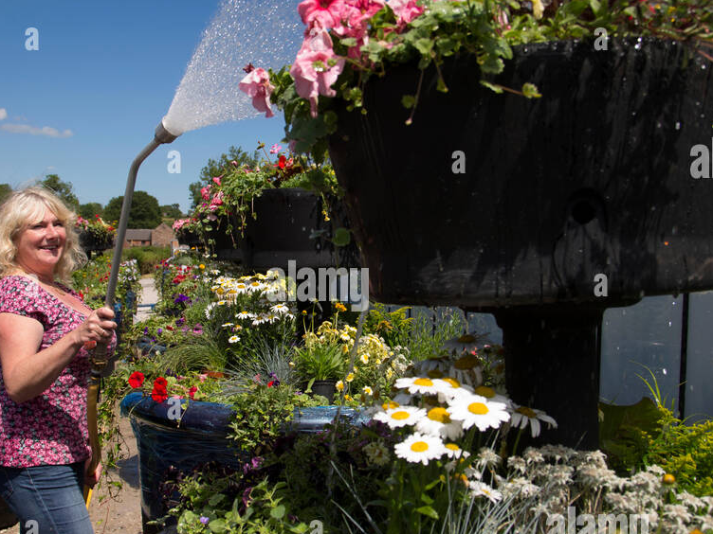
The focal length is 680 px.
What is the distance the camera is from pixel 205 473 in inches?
87.6

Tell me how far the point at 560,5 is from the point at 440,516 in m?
1.05

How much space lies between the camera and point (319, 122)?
134cm

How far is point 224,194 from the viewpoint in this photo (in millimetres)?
4439

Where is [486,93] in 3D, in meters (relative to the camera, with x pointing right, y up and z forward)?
(0.22, 0.29, 1.21)

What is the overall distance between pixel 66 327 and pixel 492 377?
1356mm

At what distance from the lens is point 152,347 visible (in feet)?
14.3

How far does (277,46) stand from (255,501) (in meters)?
1.17

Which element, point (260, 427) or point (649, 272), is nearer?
point (649, 272)

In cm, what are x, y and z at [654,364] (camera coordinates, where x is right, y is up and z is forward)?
(156, -52, 365)

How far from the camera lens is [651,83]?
46.8 inches

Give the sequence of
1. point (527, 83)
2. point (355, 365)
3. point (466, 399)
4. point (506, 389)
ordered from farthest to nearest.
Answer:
point (355, 365)
point (506, 389)
point (466, 399)
point (527, 83)

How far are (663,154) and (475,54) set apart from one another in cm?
36

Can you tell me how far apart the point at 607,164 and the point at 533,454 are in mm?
606

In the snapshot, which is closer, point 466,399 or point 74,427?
point 466,399

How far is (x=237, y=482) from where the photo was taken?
2.00m

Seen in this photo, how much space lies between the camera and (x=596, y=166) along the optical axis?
1.18 meters

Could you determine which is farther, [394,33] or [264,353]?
[264,353]

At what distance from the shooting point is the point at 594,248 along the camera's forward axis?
1190mm

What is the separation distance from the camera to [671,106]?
1199 mm

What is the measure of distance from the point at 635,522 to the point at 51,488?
172 cm

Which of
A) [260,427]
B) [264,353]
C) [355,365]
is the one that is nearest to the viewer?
[260,427]

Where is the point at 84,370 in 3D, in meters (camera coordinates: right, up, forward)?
(-0.93, -0.36, 2.25)
